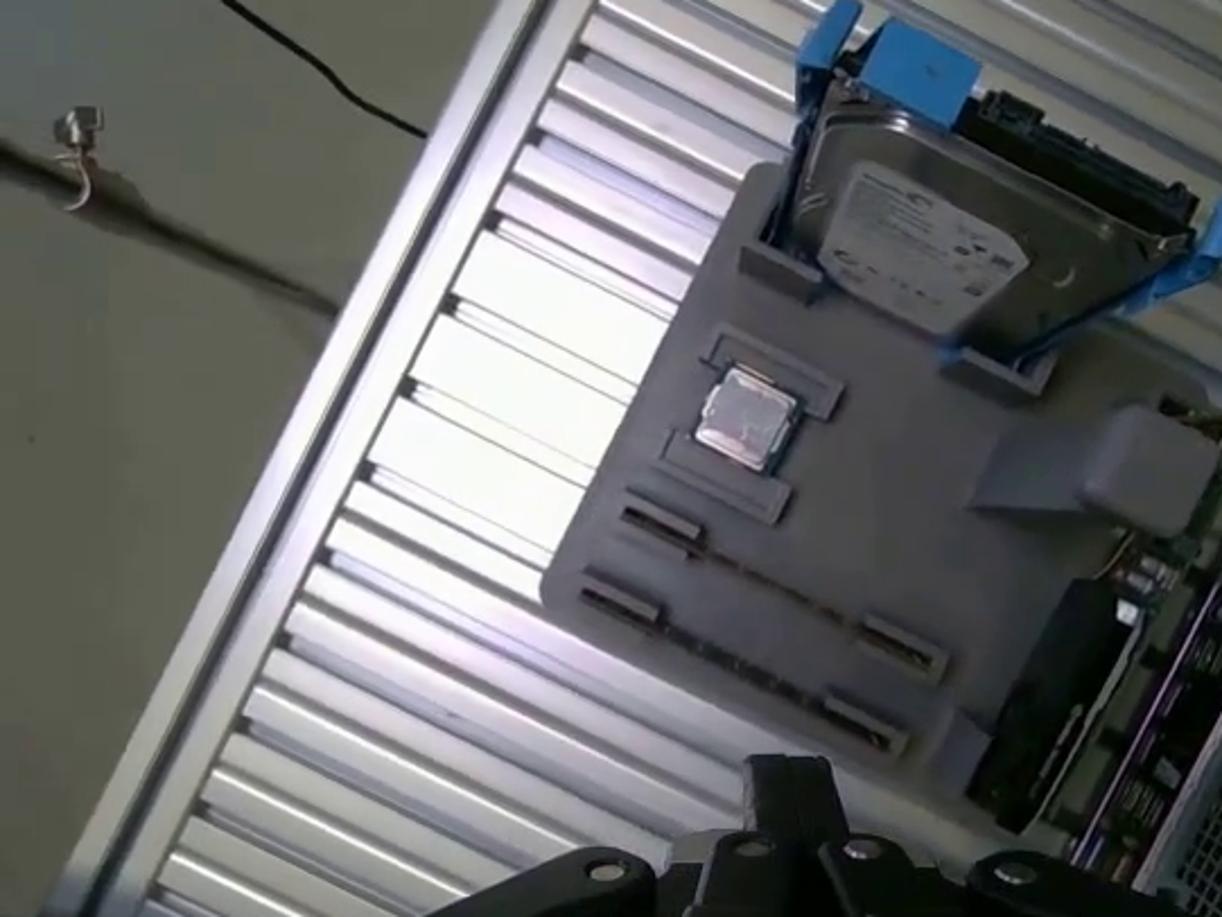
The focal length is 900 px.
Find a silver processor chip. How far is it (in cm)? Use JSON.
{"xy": [751, 418], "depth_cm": 35.6}
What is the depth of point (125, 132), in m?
1.164
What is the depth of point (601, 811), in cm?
37.5
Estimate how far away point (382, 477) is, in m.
0.376
